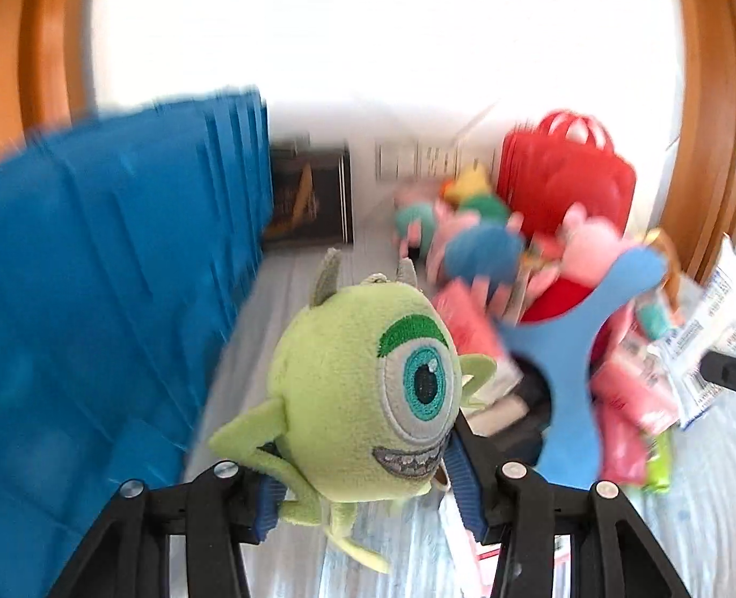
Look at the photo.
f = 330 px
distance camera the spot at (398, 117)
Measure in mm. 590 millimetres
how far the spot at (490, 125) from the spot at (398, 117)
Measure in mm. 195 millimetres
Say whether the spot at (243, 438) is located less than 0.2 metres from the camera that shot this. Yep
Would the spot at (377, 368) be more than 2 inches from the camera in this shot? Yep
